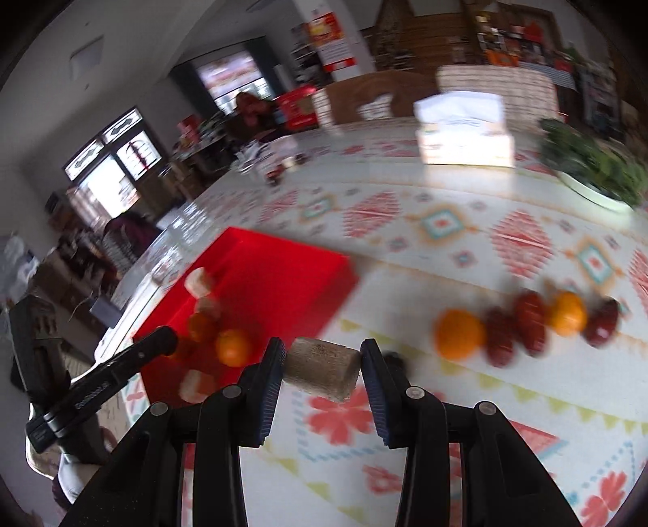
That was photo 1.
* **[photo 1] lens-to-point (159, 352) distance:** 17.6 centimetres.
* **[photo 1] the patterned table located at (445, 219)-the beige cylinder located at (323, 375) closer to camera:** The beige cylinder.
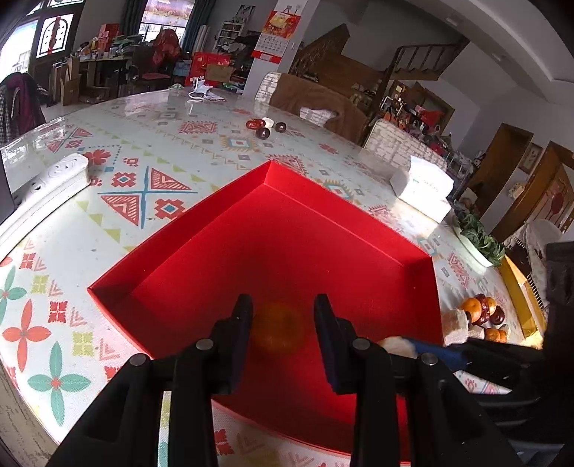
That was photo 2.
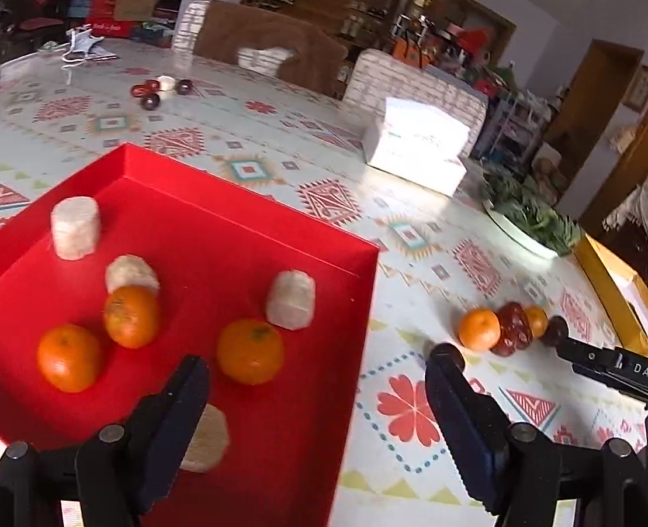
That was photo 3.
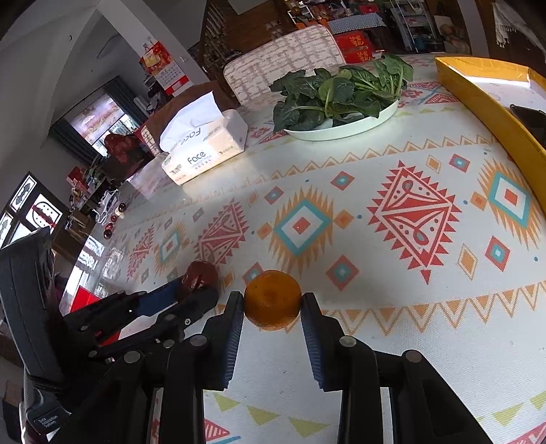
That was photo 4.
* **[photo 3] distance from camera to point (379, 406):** 21.0 centimetres.
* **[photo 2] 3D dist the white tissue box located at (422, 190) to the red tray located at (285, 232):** 36.4 centimetres.
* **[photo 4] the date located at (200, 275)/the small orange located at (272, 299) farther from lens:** The date.
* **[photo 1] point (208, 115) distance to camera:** 420.2 centimetres.
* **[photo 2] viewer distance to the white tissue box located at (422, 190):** 42.3 centimetres.
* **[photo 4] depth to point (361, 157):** 19.9 centimetres.
